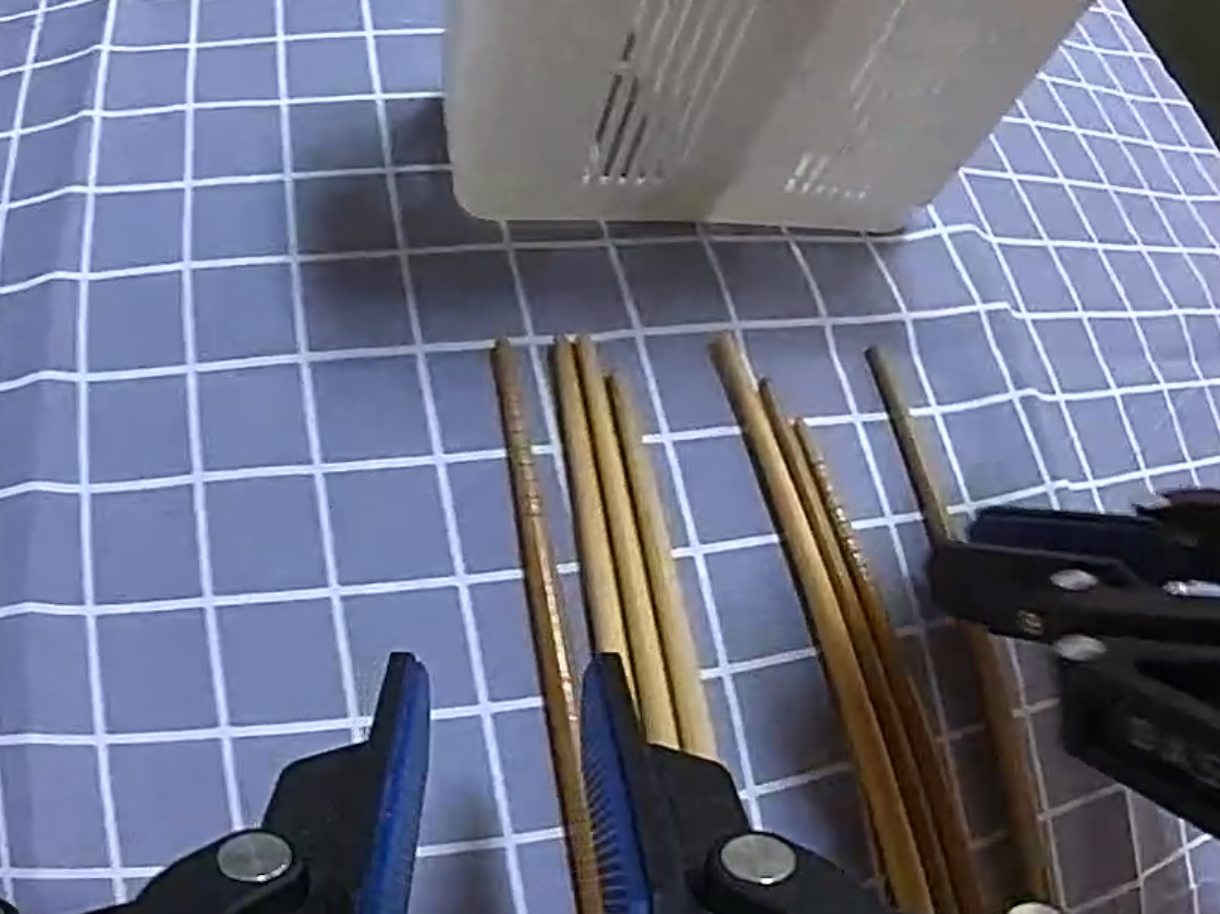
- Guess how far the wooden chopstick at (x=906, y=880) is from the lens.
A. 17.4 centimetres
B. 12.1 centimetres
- A. 17.4 centimetres
